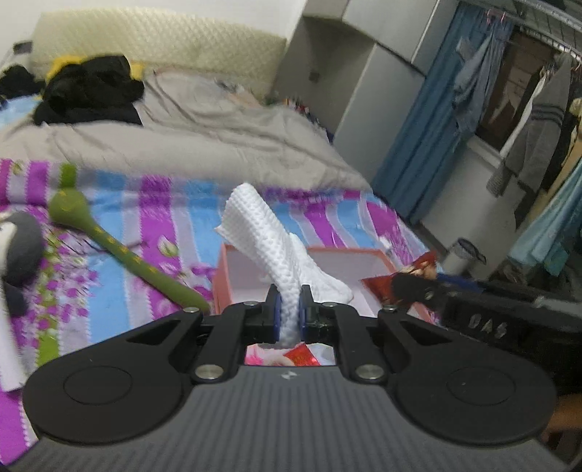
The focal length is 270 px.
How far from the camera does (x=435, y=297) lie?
0.133 m

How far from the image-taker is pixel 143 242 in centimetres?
49.9

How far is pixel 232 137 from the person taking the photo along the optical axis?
36.06 inches

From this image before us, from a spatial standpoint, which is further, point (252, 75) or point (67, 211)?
point (252, 75)

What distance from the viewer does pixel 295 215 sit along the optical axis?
76.8cm

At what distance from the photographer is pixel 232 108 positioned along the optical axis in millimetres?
1043

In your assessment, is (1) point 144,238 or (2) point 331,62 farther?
(2) point 331,62

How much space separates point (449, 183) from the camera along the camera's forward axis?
2.114m

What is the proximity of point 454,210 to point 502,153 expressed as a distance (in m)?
0.917

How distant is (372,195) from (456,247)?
1.363m

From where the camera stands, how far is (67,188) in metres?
0.475

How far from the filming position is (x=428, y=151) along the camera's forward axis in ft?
6.811

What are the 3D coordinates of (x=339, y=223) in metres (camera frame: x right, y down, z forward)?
(0.149, -0.018, 0.823)

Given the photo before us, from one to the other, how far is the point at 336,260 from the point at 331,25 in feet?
6.330

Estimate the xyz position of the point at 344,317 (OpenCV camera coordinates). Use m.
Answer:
(0.019, 0.032, 0.092)

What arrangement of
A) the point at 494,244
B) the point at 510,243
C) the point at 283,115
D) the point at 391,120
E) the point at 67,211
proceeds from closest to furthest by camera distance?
1. the point at 67,211
2. the point at 283,115
3. the point at 510,243
4. the point at 494,244
5. the point at 391,120

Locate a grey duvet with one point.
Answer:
[204, 138]

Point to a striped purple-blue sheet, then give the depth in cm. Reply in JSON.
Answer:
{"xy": [152, 203], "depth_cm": 58.4}

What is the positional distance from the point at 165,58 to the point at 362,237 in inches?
65.55
